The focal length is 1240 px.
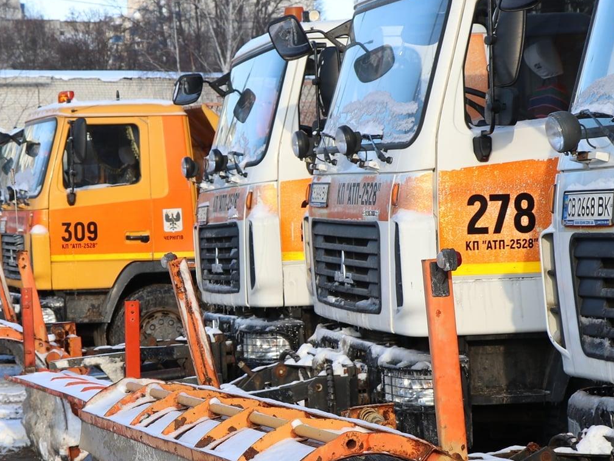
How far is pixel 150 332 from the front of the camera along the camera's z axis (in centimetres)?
1236

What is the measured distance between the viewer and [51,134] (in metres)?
12.4

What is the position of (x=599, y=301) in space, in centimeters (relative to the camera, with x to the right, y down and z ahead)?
(108, 26, 470)

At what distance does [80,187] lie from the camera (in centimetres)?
1228

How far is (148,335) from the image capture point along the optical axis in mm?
12339

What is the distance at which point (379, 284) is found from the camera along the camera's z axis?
629cm

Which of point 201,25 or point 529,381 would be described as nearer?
point 529,381

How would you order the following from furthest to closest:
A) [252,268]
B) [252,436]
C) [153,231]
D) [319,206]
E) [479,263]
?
[153,231] > [252,268] > [319,206] > [479,263] > [252,436]

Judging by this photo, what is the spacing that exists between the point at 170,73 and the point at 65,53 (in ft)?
58.5

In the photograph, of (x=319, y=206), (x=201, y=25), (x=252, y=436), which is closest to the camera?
(x=252, y=436)

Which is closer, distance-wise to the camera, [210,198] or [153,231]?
[210,198]

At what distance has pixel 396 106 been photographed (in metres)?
6.45

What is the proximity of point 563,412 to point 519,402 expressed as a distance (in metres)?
0.24

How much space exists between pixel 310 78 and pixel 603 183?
435 centimetres

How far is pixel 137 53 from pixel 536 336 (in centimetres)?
4467

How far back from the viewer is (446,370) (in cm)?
371

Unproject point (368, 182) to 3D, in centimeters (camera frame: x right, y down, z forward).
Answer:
(31, -24, 648)

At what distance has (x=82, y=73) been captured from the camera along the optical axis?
39.6 meters

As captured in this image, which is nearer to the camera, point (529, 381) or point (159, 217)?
point (529, 381)

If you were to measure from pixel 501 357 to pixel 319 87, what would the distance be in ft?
8.81

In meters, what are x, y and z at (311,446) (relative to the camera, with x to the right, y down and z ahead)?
(0.02, 0.66, 3.79)

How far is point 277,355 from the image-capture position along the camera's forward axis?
8190 mm

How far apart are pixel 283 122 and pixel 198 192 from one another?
147 centimetres
